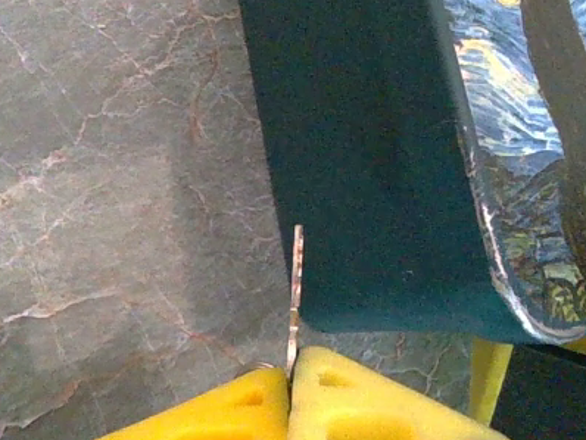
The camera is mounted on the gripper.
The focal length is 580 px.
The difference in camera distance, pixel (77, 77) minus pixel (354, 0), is 2 cm.
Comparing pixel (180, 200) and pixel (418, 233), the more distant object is pixel (180, 200).
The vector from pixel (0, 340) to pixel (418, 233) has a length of 9 cm.
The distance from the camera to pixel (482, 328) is 10 cm.
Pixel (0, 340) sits 12 cm from the camera.
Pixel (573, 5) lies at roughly 12 cm from the camera.
